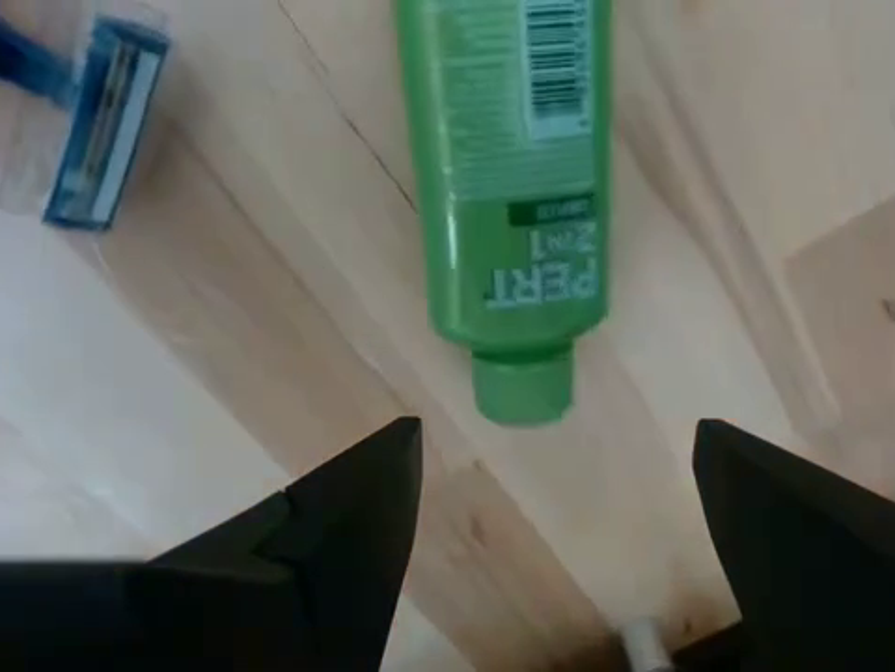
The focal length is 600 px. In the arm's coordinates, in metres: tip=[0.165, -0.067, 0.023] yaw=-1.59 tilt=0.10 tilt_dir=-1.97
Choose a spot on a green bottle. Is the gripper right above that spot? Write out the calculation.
Green bottle: at (504, 56)
Where the gripper would land: (546, 400)
Error right in the picture ~ -0.009 m
Error up in the picture ~ 0.064 m
Picture right, in the arm's axes = (cos(yaw), sin(yaw)) = (cos(-1.59), sin(-1.59)) = (-0.019, -1.000)
Picture up, in the arm's axes = (-sin(yaw), cos(yaw)) = (1.000, -0.019)
Move = error right * picture right + error up * picture up = -0.009 * (-0.019, -1.000) + 0.064 * (1.000, -0.019) = (0.064, 0.008) m
Goal = tip + move = (0.165, -0.067) + (0.064, 0.008) = (0.229, -0.059) m
Distance to move = sqrt(0.064**2 + 0.008**2) = 0.064 m
Lined up (within 0.02 m)? 0.064 >= 0.02, so no
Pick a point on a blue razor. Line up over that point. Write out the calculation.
Blue razor: at (97, 86)
Where the gripper would land: (546, 400)
Error right in the picture ~ -0.078 m
Error up in the picture ~ 0.060 m
Picture right, in the arm's axes = (cos(yaw), sin(yaw)) = (cos(-1.59), sin(-1.59)) = (-0.019, -1.000)
Picture up, in the arm's axes = (-sin(yaw), cos(yaw)) = (1.000, -0.019)
Move = error right * picture right + error up * picture up = -0.078 * (-0.019, -1.000) + 0.060 * (1.000, -0.019) = (0.061, 0.077) m
Goal = tip + move = (0.165, -0.067) + (0.061, 0.077) = (0.226, 0.010) m
Distance to move = sqrt(0.061**2 + 0.077**2) = 0.098 m
Lined up before moving (within 0.02 m)? 0.098 >= 0.02, so no
